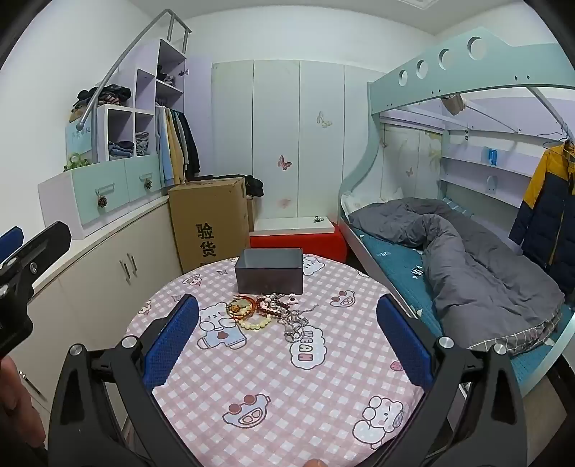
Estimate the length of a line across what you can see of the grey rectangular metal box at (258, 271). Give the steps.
Actual size ≈ 14.0 cm
Edges: (235, 271), (302, 271)
Apparent size = 302 - 235 = 67 px
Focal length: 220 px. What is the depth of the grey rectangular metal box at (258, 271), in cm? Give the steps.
Distance = focal length × actual size / apparent size = 220 × 14.0 / 67 = 46.0 cm
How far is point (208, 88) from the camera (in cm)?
148.2
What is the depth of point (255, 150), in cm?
178.8
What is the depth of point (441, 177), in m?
1.86
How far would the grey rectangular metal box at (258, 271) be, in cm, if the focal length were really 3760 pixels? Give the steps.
Distance = focal length × actual size / apparent size = 3760 × 14.0 / 67 = 785.7 cm
